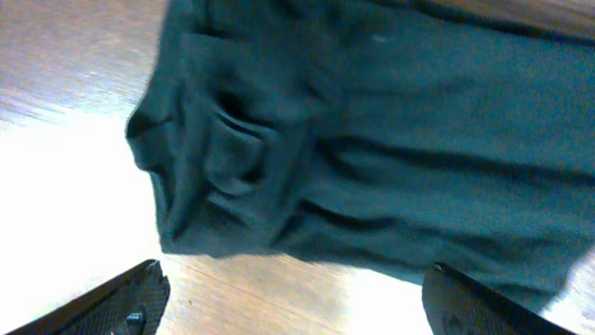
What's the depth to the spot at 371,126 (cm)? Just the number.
17.6
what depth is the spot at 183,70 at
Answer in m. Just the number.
0.184
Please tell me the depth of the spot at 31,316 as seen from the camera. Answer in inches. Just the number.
12.5
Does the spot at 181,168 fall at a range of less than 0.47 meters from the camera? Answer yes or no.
Yes.
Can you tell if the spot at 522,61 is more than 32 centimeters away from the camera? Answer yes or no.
No.
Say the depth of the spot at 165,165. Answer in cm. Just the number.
21.1
